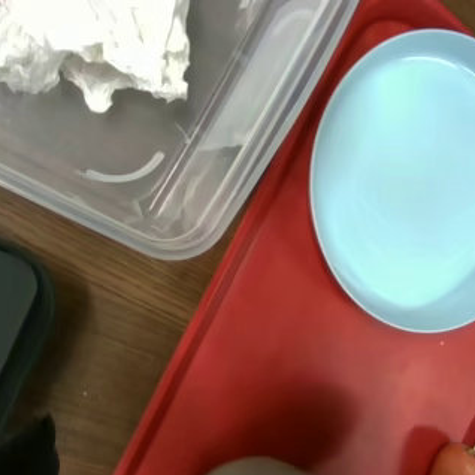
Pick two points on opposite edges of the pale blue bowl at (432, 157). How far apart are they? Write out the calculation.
True size: about 18.8 cm
Edges: (430, 30), (430, 332)
Apparent size = 332 - 30 = 302 px
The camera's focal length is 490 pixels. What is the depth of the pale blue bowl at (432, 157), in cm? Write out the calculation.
Distance = focal length * true size / apparent size = 490 * 18.8 / 302 = 30.5 cm
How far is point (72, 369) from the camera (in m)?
0.25
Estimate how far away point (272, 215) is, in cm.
28.0
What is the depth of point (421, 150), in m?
0.31
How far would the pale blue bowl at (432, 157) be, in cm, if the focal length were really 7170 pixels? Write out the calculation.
Distance = focal length * true size / apparent size = 7170 * 18.8 / 302 = 446.3 cm
